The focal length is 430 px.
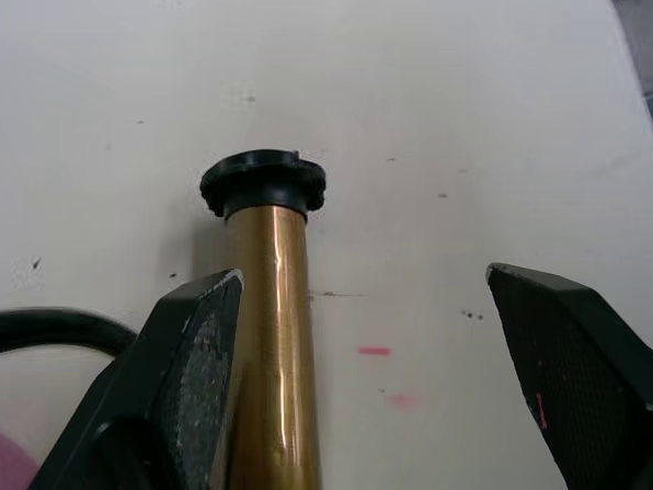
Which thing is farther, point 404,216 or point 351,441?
point 404,216

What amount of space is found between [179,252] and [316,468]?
0.094 metres

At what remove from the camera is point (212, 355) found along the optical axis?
7.9 cm

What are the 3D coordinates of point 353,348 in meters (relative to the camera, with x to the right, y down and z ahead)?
(0.009, 0.036, 0.152)

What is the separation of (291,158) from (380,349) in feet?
0.237

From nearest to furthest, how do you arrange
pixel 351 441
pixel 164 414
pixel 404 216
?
pixel 164 414 → pixel 351 441 → pixel 404 216

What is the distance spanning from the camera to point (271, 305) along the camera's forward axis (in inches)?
5.18

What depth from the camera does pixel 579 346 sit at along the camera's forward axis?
0.228ft

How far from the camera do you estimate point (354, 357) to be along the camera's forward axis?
15.1cm

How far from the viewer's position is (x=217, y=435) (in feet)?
0.260

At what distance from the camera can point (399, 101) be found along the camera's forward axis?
0.203 m

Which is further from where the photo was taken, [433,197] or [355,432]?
[433,197]

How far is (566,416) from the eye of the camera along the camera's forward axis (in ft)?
0.241

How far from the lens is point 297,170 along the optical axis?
0.471ft

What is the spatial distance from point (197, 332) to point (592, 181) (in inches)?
7.22

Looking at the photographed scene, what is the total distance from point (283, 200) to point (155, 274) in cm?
6.0

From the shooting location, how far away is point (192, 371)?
6.9 centimetres

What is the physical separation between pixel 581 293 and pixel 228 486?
0.099 meters

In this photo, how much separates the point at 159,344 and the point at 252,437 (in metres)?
0.064

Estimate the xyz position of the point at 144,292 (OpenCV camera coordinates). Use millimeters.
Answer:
(-68, 17, 160)

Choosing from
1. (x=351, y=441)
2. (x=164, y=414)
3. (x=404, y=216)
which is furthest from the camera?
(x=404, y=216)

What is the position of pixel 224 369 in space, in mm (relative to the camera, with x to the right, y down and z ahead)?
(-21, 25, 87)

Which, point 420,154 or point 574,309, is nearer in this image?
point 574,309
